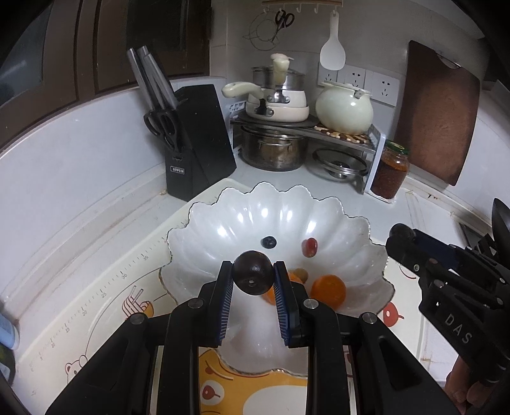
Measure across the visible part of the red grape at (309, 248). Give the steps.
Actual span ~ 3.1 cm
Edge pixels: (309, 237), (309, 257)
Apparent span = 257 - 237 = 20 px
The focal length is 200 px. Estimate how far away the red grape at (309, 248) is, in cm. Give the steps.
Distance = focal length * actual span / apparent span = 200 * 3.1 / 20 = 31.0 cm
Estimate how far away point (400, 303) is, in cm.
22.3
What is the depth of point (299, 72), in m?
0.397
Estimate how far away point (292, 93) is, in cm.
41.2
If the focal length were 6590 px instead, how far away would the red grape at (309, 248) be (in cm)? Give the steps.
Distance = focal length * actual span / apparent span = 6590 * 3.1 / 20 = 1021.5 cm
